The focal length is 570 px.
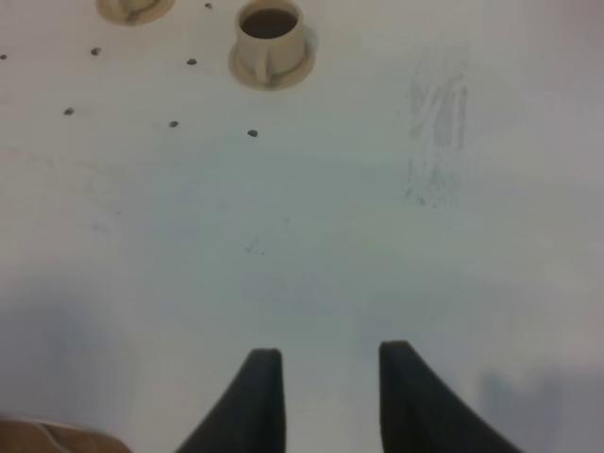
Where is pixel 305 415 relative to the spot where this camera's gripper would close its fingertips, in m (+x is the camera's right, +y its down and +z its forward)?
(-0.002, 0.075, 0.207)

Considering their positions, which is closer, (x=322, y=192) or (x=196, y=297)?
(x=196, y=297)

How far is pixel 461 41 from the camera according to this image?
0.483 meters

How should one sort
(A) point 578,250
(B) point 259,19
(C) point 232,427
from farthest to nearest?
(B) point 259,19 > (A) point 578,250 > (C) point 232,427

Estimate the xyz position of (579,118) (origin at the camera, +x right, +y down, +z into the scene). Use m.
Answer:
(0.212, -0.085, 0.435)

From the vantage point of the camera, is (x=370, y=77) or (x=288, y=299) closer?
(x=288, y=299)

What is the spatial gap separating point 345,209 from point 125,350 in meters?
0.172

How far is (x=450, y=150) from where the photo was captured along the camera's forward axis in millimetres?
423

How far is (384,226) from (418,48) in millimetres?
181

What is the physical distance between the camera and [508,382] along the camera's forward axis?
0.332m

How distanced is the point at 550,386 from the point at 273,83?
29.6cm

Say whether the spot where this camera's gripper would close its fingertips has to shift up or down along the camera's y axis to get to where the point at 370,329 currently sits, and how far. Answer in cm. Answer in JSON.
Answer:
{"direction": "down", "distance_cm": 3.1}

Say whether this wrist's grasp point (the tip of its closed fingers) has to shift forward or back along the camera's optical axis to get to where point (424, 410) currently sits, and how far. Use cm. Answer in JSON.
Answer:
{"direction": "back", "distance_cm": 3.2}

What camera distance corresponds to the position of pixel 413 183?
40.8 cm

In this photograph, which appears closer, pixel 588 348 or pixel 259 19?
pixel 588 348

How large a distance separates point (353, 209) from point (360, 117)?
8.7 centimetres

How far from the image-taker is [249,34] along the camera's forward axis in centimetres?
45.4

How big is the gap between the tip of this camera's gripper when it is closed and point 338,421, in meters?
0.220

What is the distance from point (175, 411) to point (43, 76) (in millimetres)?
308

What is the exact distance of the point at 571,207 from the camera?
0.393 meters

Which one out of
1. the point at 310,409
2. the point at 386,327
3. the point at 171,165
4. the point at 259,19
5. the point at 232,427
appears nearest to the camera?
the point at 232,427

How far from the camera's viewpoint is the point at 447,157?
420mm

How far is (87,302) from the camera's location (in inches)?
14.57

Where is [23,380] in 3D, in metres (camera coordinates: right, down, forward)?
(-0.167, 0.091, 0.346)

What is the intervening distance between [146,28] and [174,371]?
31.4 centimetres

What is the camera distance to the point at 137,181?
41.8 centimetres

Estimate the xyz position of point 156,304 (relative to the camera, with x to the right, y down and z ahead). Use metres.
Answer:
(-0.093, 0.048, 0.367)
